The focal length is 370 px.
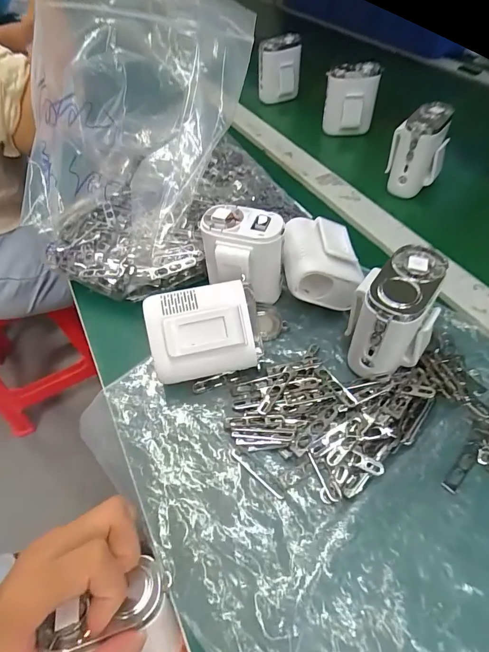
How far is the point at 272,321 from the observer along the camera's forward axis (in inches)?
13.01

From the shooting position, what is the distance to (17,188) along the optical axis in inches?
25.59

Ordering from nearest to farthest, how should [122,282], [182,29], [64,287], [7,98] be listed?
[182,29]
[122,282]
[7,98]
[64,287]

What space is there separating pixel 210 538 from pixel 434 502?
0.459 feet

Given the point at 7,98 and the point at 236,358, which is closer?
the point at 236,358

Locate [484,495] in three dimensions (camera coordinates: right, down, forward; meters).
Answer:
(0.152, 0.107, 0.237)

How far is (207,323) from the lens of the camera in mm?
264

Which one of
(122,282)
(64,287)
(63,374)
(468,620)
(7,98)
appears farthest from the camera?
(63,374)

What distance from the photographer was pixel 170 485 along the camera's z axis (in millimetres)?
247

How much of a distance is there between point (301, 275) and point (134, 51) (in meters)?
0.274

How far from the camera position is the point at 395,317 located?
0.231 meters

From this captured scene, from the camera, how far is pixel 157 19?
0.856 ft

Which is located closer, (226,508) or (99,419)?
(226,508)

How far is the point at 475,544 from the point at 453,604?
0.036 metres

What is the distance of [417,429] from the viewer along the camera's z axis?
0.254 metres

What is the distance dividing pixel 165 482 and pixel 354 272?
21.1 cm

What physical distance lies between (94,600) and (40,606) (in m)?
0.025

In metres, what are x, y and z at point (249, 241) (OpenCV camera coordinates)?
(0.004, -0.065, 0.286)

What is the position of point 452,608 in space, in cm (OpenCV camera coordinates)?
(11.1, 15.1, 20.1)

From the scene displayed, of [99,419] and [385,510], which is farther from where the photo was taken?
[99,419]

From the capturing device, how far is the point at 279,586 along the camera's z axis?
8.20 inches

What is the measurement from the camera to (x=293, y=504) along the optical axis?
23.8 centimetres

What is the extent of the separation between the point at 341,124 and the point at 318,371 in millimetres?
412
